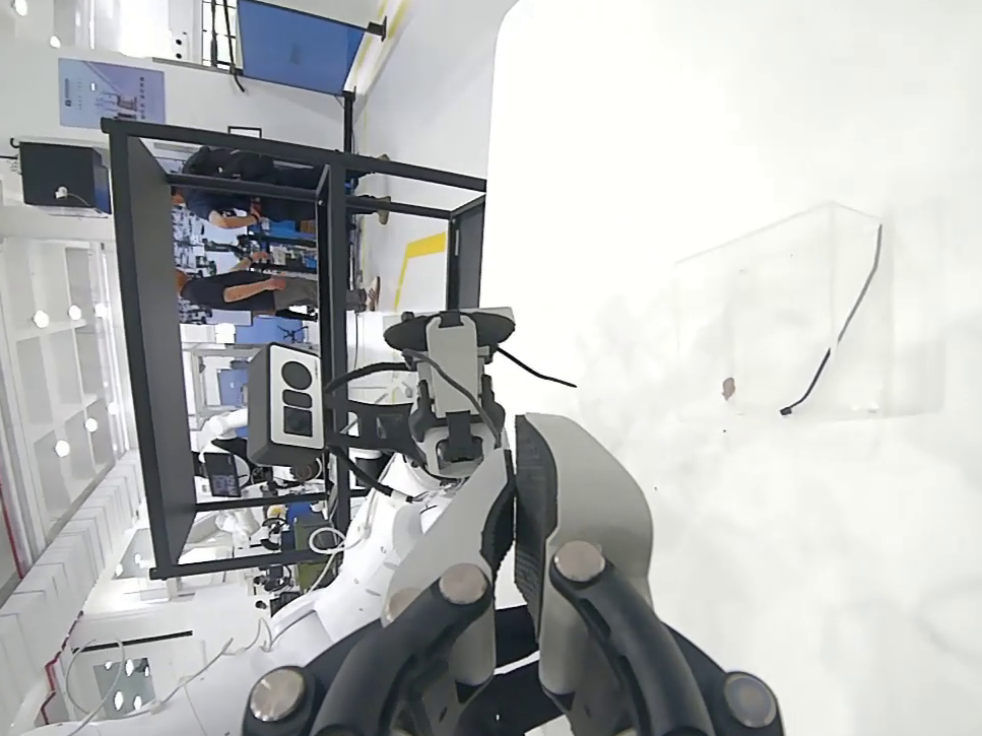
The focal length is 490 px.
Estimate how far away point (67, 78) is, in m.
2.980
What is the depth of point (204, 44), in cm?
371.0
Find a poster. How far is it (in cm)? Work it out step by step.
Pixel: (91, 88)
Opposite edges: (60, 93), (164, 93)
Span in the image = 164 − 60 = 104 px
Actual span ≈ 64.2 cm
Depth = focal length × actual span ÷ span in the image = 490 × 64.2 ÷ 104 = 302.5 cm
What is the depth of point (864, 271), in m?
0.226
